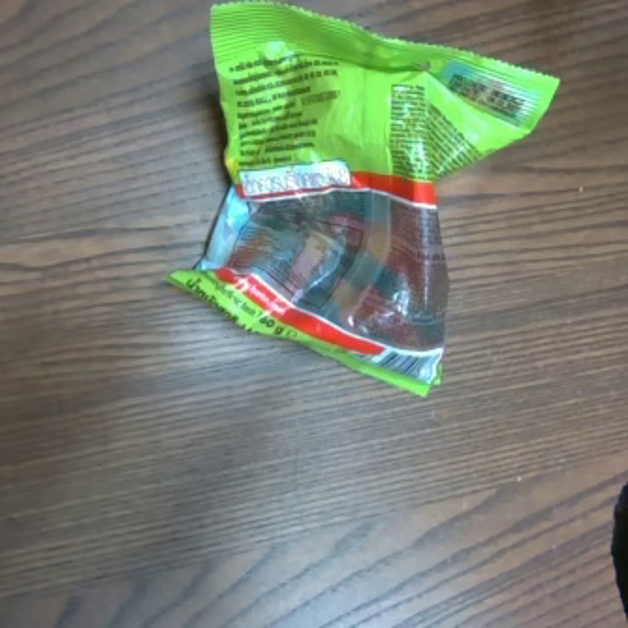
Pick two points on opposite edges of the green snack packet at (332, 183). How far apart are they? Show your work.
Physical size ~ 12.9 cm
Edge pixels: (275, 336), (388, 38)
Size in the image = sqrt((388 - 275)**2 + (336 - 38)**2) = 319 px
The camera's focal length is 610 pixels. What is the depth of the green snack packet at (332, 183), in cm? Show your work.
Distance = focal length * physical size / size in the image = 610 * 12.9 / 319 = 24.7 cm
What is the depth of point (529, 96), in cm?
23.8
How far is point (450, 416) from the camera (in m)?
0.310
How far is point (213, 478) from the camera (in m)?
0.288
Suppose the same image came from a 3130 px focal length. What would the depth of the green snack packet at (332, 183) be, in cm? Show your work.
Distance = focal length * physical size / size in the image = 3130 * 12.9 / 319 = 126.6 cm
